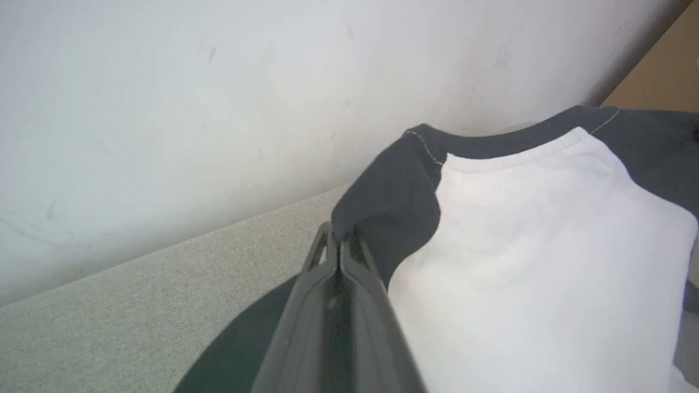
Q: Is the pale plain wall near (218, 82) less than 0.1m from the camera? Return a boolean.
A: False
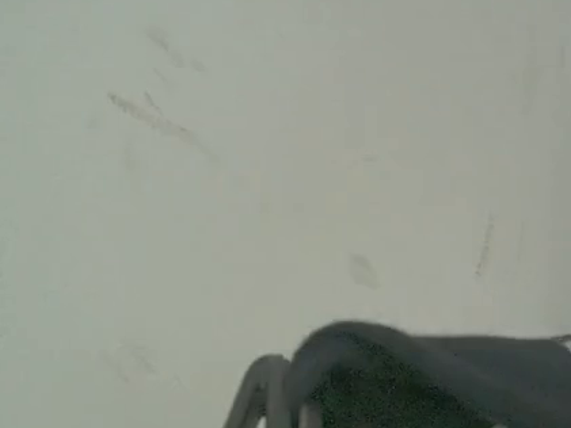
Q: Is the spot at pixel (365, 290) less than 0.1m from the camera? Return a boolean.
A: False
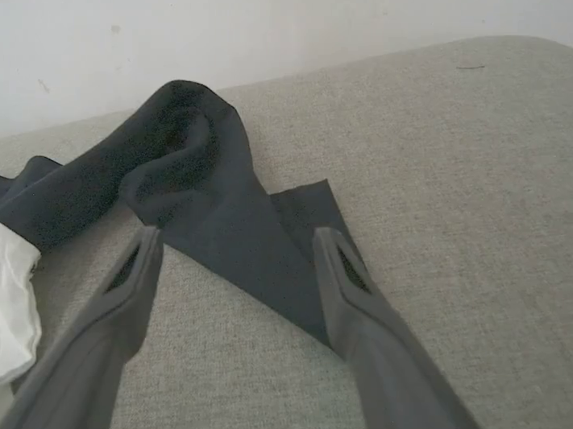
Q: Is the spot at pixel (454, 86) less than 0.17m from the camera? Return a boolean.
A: False
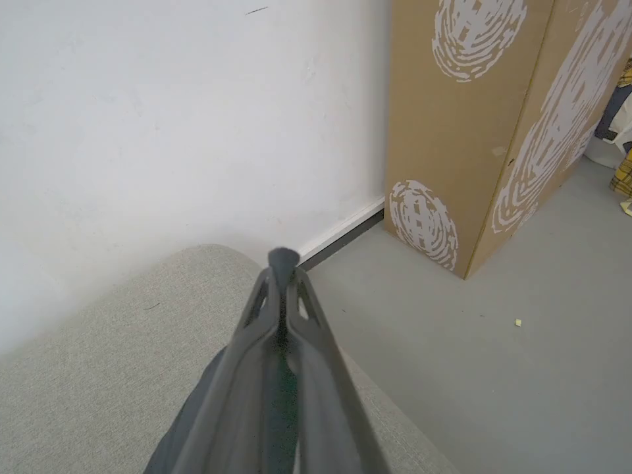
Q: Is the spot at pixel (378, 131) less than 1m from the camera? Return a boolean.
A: True
